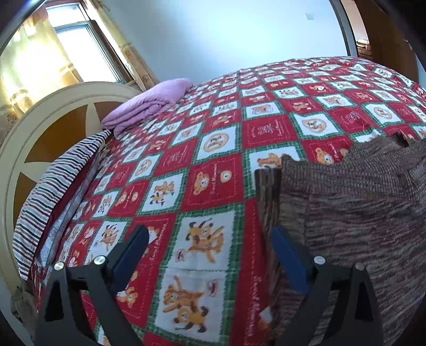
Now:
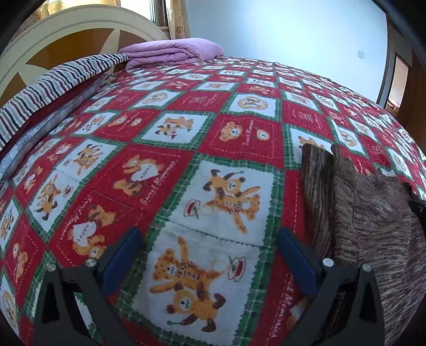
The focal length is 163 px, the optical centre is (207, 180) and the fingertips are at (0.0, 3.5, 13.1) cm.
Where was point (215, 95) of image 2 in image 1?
[186, 147]
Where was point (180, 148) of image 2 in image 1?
[167, 212]
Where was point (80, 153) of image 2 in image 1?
[103, 234]
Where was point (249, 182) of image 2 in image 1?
[216, 225]
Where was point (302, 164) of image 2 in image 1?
[256, 191]
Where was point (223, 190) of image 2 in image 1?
[198, 236]
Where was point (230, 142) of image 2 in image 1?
[201, 194]
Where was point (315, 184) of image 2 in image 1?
[266, 207]
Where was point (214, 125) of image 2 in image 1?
[189, 181]
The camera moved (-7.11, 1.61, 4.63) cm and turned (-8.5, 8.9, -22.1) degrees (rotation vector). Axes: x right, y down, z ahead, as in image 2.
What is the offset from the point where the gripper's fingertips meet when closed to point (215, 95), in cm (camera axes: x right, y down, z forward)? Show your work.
In image 1: (186, 147)
Lens distortion: significant, but it mostly cancels in the depth
With the camera's turn undone = (186, 147) rotated by (8.5, -8.9, 22.1) degrees = (179, 109)
Parallax in x = 179 − 215 = -36 px
Pixels from centre = 179 − 207 = -28 px
Depth = (focal length × move right − pixels from centre × move ahead) / parallax = (163 × (-7.11) − (-28) × 4.63) / (-36) = (-1158.93 − (-129.64)) / (-36) = -1029.29 / (-36) = 28.6 cm
Right of the camera ≈ 1.4 cm
Down from the camera ≈ -16.6 cm
Offset = (right, down, depth) − fingertips = (1.4, -16.6, 28.6) − (0.0, 3.5, 13.1) = (1.4, -20.1, 15.5) cm
Would the fingertips close on that exact spot? no
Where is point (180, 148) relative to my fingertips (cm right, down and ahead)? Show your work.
In image 1: (167, 212)
Lens distortion: small
With the camera's turn undone = (167, 212) rotated by (8.5, -8.9, 22.1) degrees = (135, 166)
Parallax in x = 135 − 180 = -45 px
Pixels from centre = 135 − 207 = -72 px
Depth = (focal length × move right − pixels from centre × move ahead) / parallax = (163 × (-7.11) − (-72) × 4.63) / (-45) = (-1158.93 − (-333.36)) / (-45) = -825.57 / (-45) = 18.3 cm
Right of the camera ≈ -3.2 cm
Down from the camera ≈ -3.8 cm
Offset = (right, down, depth) − fingertips = (-3.2, -3.8, 18.3) − (0.0, 3.5, 13.1) = (-3.2, -7.3, 5.2) cm
Would the fingertips close on that exact spot? no
